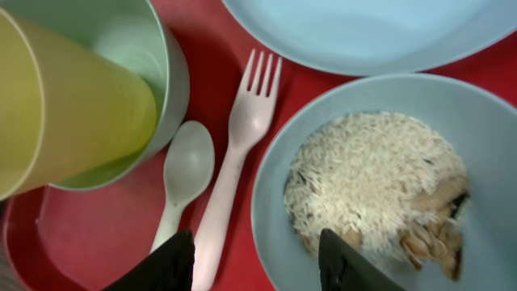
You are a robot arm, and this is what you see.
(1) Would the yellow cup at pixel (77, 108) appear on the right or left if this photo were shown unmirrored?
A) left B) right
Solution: A
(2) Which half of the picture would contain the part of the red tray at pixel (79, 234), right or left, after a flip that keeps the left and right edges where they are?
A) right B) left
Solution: B
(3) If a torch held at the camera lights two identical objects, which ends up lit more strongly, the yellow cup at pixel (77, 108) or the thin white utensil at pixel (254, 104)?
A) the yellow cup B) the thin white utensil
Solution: A
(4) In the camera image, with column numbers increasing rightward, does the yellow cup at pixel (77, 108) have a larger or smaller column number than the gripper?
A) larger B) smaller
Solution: B
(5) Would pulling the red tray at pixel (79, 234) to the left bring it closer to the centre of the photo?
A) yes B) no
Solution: B
